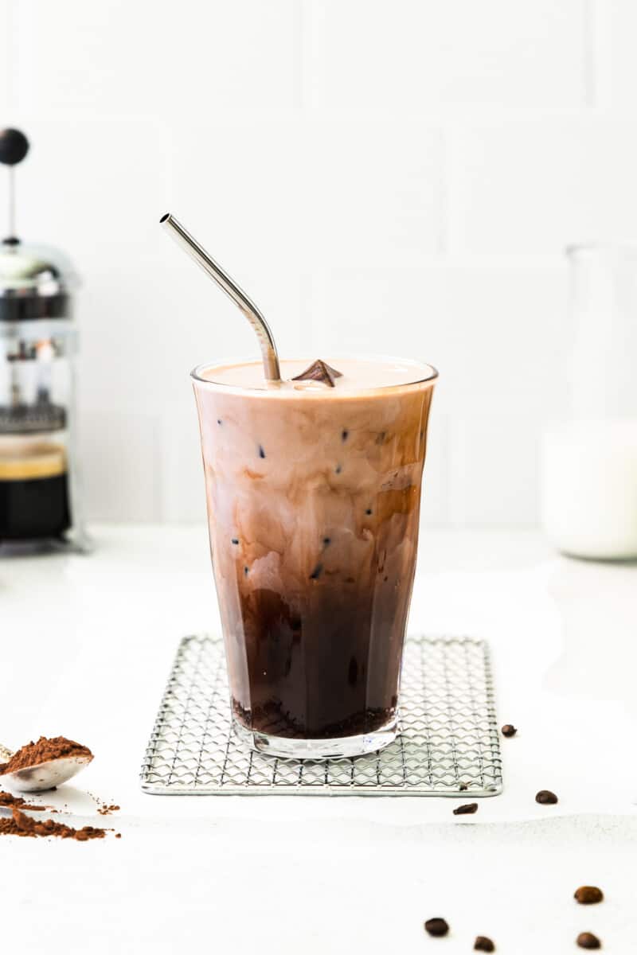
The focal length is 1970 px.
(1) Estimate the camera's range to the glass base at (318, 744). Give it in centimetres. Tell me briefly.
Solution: Roughly 72.5 cm from the viewpoint.
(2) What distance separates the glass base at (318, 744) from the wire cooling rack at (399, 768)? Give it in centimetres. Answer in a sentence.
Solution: That's roughly 3.1 cm.
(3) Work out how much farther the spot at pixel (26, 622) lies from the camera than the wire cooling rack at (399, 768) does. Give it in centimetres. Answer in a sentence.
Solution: It's 18.0 cm deeper.
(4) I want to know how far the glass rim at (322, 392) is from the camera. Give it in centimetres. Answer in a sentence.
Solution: The camera is 69.3 cm from the glass rim at (322, 392).
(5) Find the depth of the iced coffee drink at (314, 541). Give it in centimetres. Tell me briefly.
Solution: About 71.1 cm.
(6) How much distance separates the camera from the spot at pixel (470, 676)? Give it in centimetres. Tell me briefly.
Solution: 81.3 cm, roughly.
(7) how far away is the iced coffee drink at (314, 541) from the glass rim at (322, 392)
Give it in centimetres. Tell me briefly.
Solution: Around 5.6 cm.
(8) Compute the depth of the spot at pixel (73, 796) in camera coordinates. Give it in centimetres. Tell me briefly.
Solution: Around 70.8 cm.
